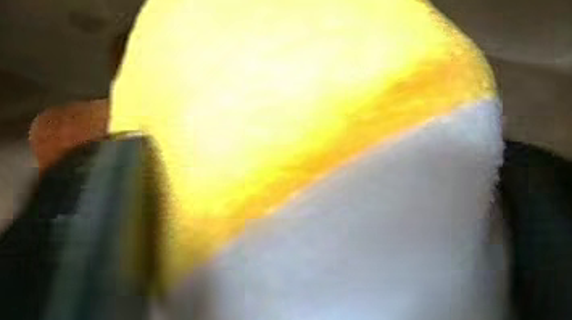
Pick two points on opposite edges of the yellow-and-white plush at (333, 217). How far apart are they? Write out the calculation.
True size ≈ 4.1 cm
Edge pixels: (164, 242), (494, 195)
Size in the image = √((494 - 164)² + (242 - 195)²) = 333 px
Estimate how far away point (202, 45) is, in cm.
8.9
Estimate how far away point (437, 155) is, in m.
0.07
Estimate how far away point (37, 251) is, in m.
0.07
